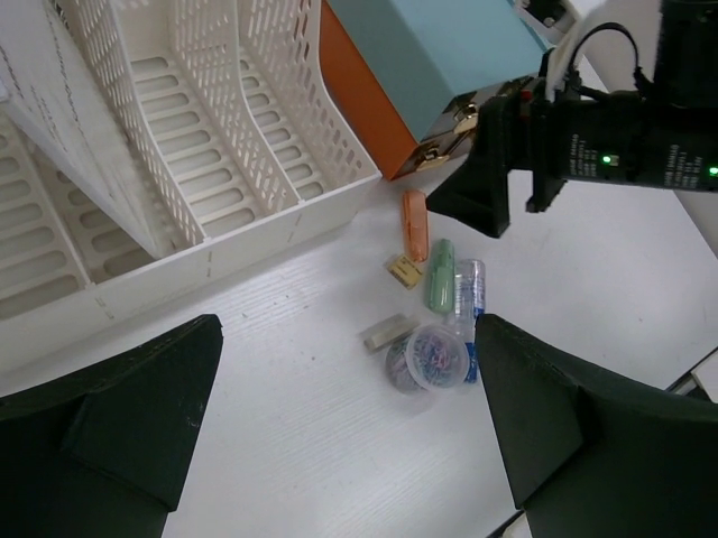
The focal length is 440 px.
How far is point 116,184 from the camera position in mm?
261

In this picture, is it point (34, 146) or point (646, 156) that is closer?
point (646, 156)

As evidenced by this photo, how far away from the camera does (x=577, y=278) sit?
55.0 centimetres

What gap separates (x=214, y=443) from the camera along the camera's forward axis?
35.4cm

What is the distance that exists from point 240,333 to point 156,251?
4.65 inches

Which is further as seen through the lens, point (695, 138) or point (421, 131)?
point (421, 131)

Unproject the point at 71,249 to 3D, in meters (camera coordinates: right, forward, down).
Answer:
(-0.238, 0.356, -0.021)

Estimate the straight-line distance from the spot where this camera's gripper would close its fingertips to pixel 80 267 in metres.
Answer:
0.231

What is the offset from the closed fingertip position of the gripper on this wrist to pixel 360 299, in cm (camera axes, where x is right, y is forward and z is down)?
(0.4, 29.1, 0.8)

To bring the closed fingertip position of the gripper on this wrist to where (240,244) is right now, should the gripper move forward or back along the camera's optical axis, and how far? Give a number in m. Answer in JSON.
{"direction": "forward", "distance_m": 0.200}

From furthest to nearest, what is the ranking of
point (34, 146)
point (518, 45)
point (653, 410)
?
point (518, 45) → point (34, 146) → point (653, 410)

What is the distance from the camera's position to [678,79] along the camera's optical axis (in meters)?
0.244

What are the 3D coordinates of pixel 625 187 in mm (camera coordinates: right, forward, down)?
(391, 646, -130)

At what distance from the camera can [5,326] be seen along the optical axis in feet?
0.853

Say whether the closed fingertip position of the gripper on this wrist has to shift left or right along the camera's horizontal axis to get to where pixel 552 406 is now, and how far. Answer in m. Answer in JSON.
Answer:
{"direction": "right", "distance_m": 0.044}

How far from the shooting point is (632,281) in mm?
582

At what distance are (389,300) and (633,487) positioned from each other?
388 millimetres

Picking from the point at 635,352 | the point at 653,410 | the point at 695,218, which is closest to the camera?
the point at 653,410

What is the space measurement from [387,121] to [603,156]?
0.729ft

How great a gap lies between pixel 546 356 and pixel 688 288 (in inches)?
26.27

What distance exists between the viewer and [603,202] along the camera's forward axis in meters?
0.617

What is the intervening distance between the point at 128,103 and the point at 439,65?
25.5 cm

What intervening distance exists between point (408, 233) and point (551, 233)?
21.0 centimetres

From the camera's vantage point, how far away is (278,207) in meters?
0.400

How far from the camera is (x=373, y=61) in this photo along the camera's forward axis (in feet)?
1.409

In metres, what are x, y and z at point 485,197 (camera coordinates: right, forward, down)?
(0.093, 0.332, -0.059)

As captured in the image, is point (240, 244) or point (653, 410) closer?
point (653, 410)
